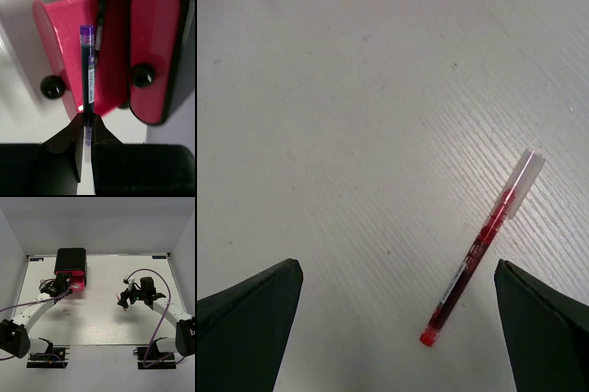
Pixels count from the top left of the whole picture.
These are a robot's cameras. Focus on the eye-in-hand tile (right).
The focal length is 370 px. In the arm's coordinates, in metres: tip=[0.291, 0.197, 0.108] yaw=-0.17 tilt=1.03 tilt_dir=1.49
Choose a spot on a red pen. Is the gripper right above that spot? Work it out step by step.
Red pen: pixel (480, 248)
Spot straight below the gripper: (426, 272)
Gap right in the picture ≈ 0.036 m
Gap up in the picture ≈ 0.015 m
Picture right, in the arm's axes = (cos(yaw), sin(yaw)) = (cos(-0.17), sin(-0.17)) = (0.986, -0.169)
Picture up, in the arm's axes = (-sin(yaw), cos(yaw)) = (0.169, 0.986)
Move = gap right × picture right + gap up × picture up = 0.036 × (0.986, -0.169) + 0.015 × (0.169, 0.986) = (0.038, 0.009) m
Goal = tip + move = (0.291, 0.197) + (0.038, 0.009) = (0.329, 0.206) m
Length of the move = √(0.038² + 0.009²) = 0.039 m
Lined up (within 0.02 m)? 0.039 ≥ 0.02, so no
